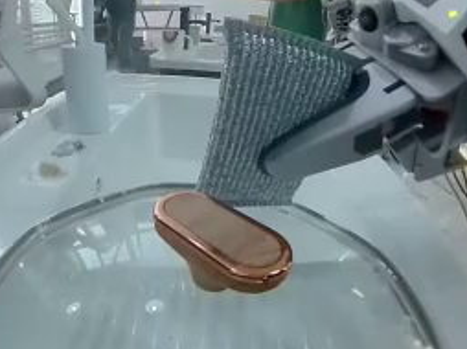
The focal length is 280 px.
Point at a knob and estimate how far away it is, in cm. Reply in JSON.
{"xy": [225, 243], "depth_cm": 11.8}
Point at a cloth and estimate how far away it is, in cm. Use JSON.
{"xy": [267, 116], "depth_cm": 16.6}
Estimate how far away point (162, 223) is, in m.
0.127
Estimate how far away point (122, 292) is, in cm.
19.7
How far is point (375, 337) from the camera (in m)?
0.177
